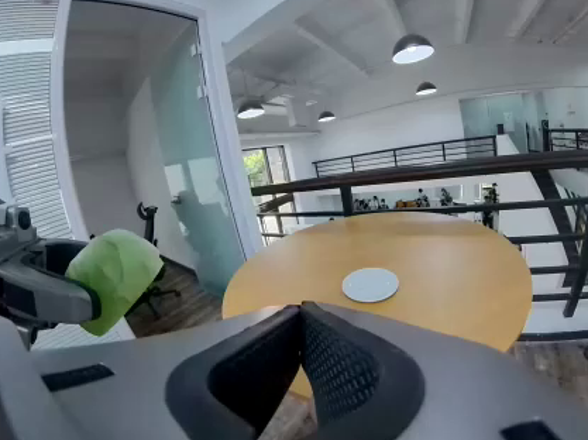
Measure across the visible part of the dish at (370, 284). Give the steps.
True size ≈ 15.6 cm
Edge pixels: (341, 285), (398, 285)
Size in pixels = 398 - 341 = 57 px
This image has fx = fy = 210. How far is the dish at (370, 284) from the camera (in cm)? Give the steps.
Depth = focal length * true size / size in pixels = 210 * 15.6 / 57 = 57.5 cm
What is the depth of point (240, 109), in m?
3.73
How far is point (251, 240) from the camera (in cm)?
156.9
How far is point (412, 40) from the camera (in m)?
2.00
